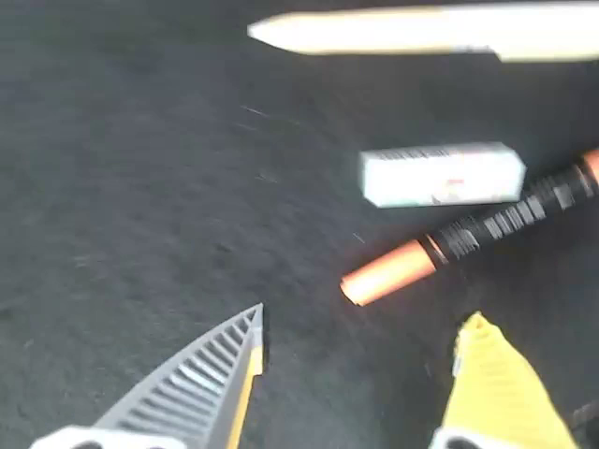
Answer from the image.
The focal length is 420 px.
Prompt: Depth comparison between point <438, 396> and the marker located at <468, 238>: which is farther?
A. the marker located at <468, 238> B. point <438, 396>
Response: B

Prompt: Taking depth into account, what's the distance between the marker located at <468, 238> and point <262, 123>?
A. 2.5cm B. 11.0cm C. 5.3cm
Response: B

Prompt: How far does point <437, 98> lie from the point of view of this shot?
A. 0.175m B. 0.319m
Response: A

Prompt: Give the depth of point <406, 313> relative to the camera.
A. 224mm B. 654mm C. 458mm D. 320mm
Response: A

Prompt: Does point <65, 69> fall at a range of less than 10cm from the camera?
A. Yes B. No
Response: B

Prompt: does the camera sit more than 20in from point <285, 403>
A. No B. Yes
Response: A

